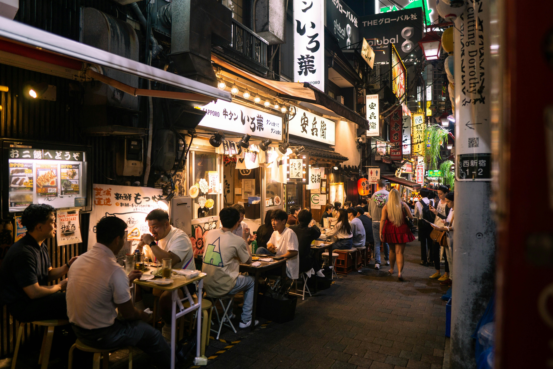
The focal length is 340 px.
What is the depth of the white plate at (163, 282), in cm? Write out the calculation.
Opposite edges: (151, 280), (173, 280)
Real size ≈ 28.0 cm
Size in the image = 173 − 151 = 22 px
Depth = focal length × real size / size in the image = 340 × 28.0 / 22 = 432.7 cm
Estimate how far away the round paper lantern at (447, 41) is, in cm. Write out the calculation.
Opposite edges: (447, 28), (448, 53)
Real size ≈ 34.1 cm
Size in the image = √((448 − 447)² + (53 − 28)²) = 25 px
Depth = focal length × real size / size in the image = 340 × 34.1 / 25 = 463.8 cm
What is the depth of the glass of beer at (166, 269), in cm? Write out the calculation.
Opposite edges: (166, 257), (166, 278)
Real size ≈ 27.4 cm
Size in the image = 278 − 257 = 21 px
Depth = focal length × real size / size in the image = 340 × 27.4 / 21 = 443.6 cm
